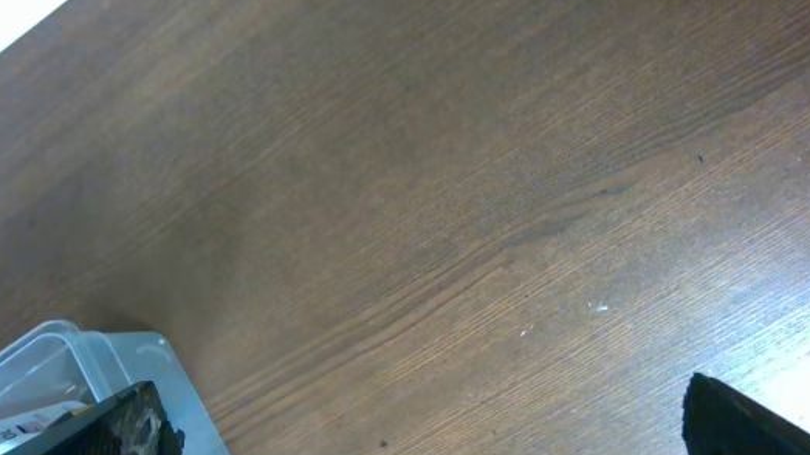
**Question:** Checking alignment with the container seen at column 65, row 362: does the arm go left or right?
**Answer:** left

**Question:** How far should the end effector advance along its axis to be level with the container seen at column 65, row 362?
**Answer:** 18.7 centimetres

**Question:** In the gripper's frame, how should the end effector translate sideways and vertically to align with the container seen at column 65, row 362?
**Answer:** left by 22.4 centimetres; down by 14.6 centimetres

